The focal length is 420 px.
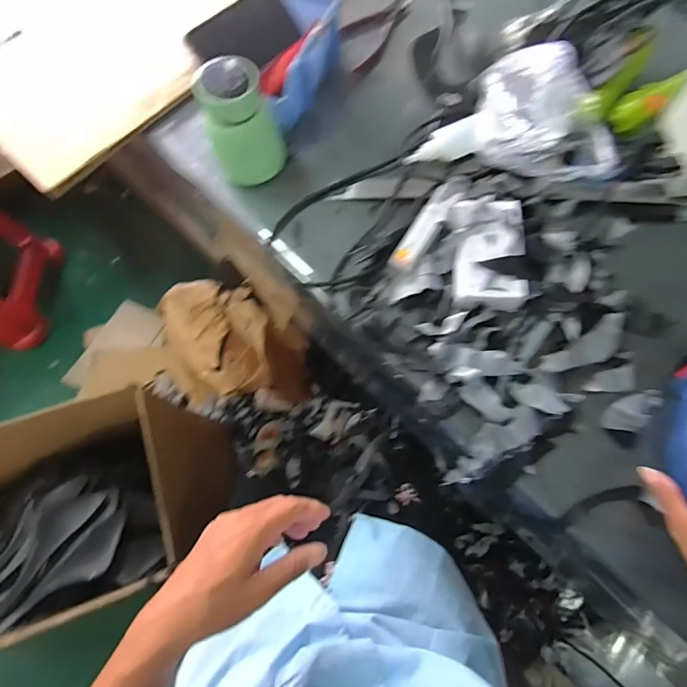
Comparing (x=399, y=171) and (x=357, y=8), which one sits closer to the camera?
(x=399, y=171)

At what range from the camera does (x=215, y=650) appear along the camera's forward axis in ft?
1.524

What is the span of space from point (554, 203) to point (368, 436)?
1.281ft

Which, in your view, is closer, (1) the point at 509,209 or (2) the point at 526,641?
(1) the point at 509,209

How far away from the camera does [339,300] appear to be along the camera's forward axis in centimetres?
46.6

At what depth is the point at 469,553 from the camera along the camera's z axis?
974 millimetres

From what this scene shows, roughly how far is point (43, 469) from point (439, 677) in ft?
2.842

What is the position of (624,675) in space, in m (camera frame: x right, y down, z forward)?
(0.592, 0.698, 0.876)

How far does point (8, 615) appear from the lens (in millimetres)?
655

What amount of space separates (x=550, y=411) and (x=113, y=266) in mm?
1634

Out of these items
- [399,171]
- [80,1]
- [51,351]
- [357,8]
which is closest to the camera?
[399,171]

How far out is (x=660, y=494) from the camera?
0.371 meters

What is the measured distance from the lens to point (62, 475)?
2.808 feet

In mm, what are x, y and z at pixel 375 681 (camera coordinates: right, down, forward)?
(29, 299, 367)

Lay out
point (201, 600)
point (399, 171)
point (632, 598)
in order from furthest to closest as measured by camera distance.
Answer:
point (399, 171) > point (632, 598) > point (201, 600)

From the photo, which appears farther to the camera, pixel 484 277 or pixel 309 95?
pixel 309 95

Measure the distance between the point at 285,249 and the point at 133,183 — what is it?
1.335m

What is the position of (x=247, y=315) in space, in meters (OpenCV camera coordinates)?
(-0.222, -0.064, 0.965)

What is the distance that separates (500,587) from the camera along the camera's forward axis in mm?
936

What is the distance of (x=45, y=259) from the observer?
1446mm

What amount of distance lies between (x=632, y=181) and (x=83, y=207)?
1.737 m

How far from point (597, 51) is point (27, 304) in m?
1.623

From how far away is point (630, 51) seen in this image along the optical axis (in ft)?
1.634
